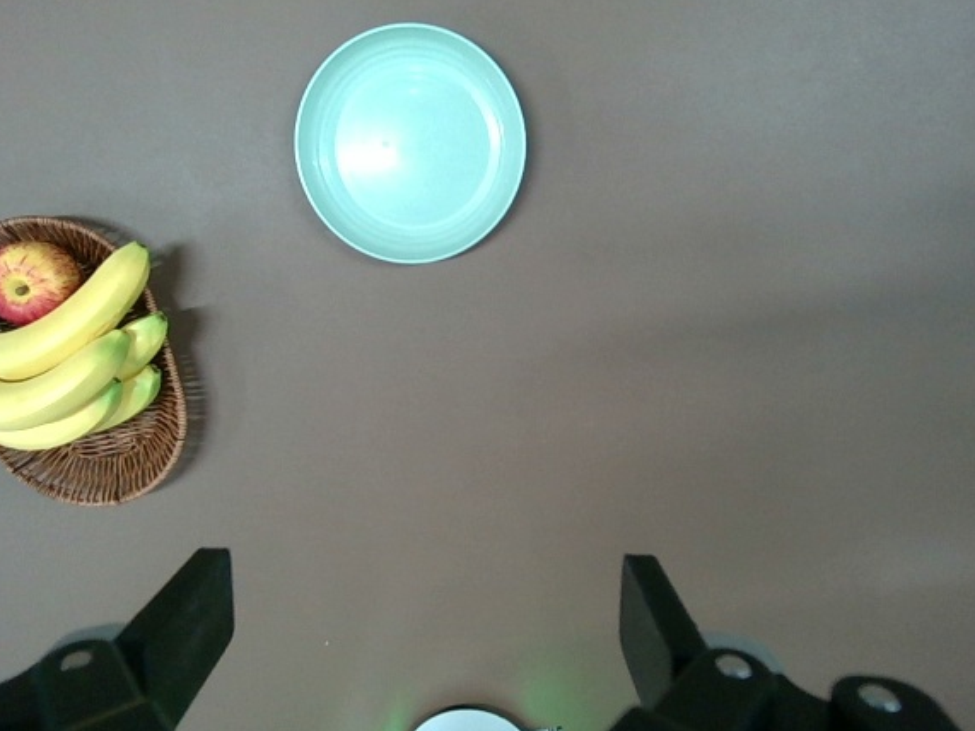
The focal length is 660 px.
the smooth round mint plate at pixel x=408, y=134_width - 0.196 metres.
the smooth round mint plate at pixel x=408, y=134 depth from viewpoint - 0.580 metres.
